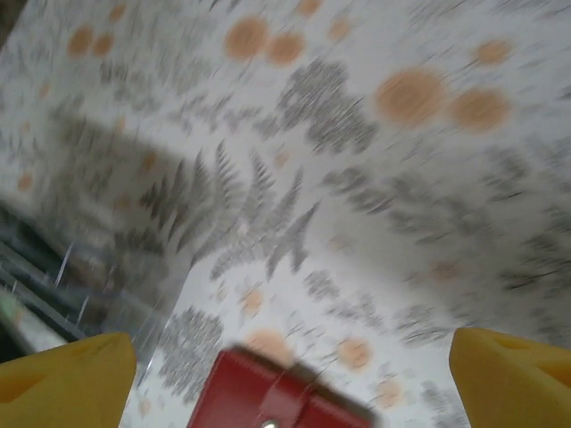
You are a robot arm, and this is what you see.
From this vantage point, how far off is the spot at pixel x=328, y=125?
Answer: Around 241 millimetres
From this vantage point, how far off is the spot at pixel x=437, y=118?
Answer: Around 214 millimetres
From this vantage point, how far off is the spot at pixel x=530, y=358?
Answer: Around 72 millimetres
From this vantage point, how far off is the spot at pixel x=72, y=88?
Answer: Around 364 millimetres
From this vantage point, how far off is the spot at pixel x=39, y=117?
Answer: Around 375 millimetres
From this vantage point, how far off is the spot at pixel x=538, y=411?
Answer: Around 63 millimetres
